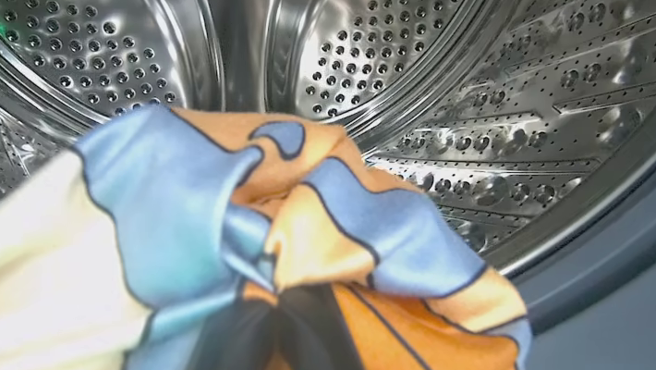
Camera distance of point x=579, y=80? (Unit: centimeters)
31.5 centimeters
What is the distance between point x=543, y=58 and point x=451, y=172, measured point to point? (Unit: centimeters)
10.7 centimeters
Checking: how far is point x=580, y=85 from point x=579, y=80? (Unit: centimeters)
0.4 centimeters
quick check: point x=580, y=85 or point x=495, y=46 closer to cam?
point x=580, y=85
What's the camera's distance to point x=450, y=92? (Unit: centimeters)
40.8 centimeters
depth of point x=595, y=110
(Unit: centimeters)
30.2 centimeters
